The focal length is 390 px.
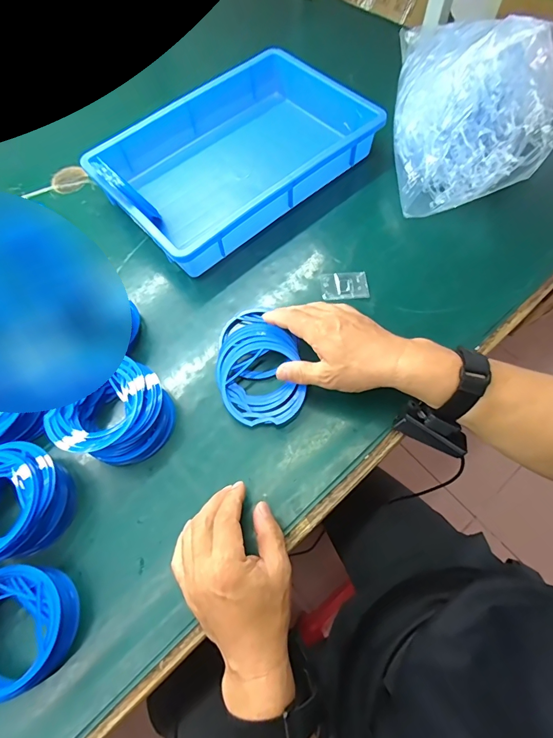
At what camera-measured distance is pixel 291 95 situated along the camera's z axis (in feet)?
2.089

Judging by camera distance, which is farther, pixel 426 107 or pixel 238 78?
pixel 238 78

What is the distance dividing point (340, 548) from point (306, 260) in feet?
1.529

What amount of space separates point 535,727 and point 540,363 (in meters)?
1.309

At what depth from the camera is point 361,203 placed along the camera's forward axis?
548mm

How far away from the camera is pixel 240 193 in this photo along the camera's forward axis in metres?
0.570

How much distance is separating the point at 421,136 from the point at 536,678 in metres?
0.571

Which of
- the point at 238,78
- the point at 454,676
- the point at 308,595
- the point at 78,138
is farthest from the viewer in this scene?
the point at 308,595

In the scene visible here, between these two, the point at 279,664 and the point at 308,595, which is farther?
the point at 308,595

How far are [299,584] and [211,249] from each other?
3.072 ft

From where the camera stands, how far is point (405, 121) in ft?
1.728

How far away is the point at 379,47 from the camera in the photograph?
2.262 ft

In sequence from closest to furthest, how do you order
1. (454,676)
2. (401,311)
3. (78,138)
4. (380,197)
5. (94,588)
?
(454,676) → (94,588) → (401,311) → (380,197) → (78,138)

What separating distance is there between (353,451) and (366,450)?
0.046 ft

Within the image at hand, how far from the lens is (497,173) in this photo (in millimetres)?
498

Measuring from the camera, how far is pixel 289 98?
0.643 metres

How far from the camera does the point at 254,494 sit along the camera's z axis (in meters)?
0.394

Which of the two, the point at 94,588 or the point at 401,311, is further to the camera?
the point at 401,311

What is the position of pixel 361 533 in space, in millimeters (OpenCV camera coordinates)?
(131, 253, 597)

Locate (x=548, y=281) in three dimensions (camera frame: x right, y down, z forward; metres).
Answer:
(0.344, -0.111, 0.492)

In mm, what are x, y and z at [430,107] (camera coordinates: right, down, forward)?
(197, -336, 498)

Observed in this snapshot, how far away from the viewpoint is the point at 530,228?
1.641 ft

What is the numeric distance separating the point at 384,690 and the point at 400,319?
1.248ft
